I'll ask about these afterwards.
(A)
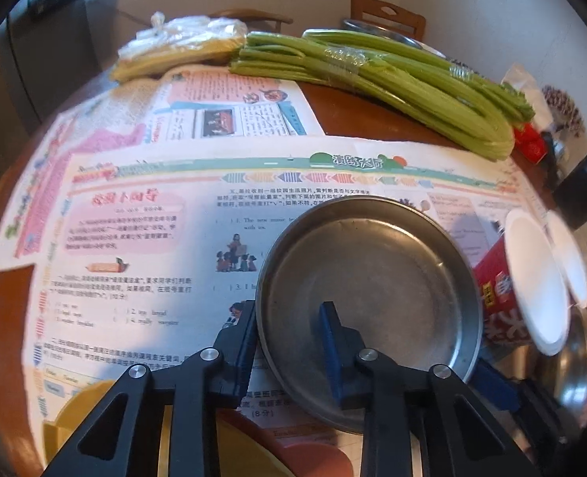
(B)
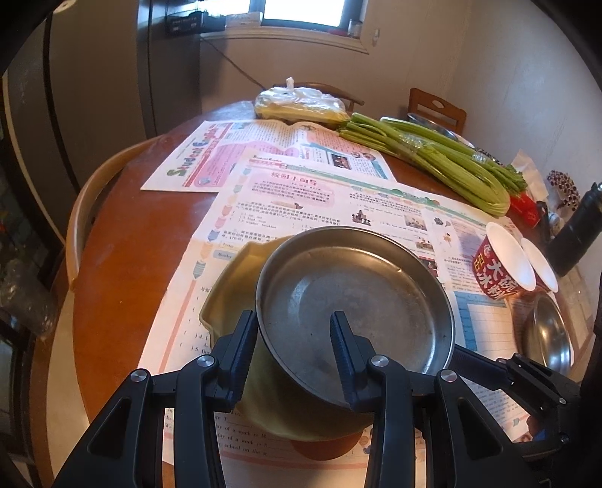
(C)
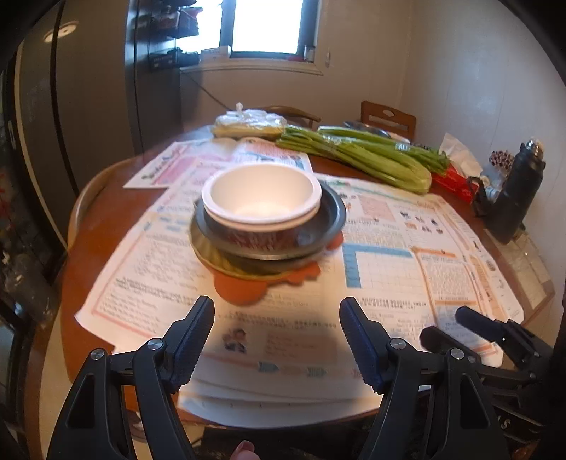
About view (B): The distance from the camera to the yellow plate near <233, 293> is 5.9 inches.
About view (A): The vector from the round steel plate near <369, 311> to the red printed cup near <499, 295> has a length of 3.4 inches.
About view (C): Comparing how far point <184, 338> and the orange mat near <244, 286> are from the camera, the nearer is point <184, 338>.
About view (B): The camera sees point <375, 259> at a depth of 7.1 inches.
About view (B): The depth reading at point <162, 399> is 2.4 inches.
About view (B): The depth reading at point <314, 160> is 13.2 inches.
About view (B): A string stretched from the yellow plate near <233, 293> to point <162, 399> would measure 3.6 inches.
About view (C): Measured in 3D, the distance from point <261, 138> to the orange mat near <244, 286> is 18.9 inches.
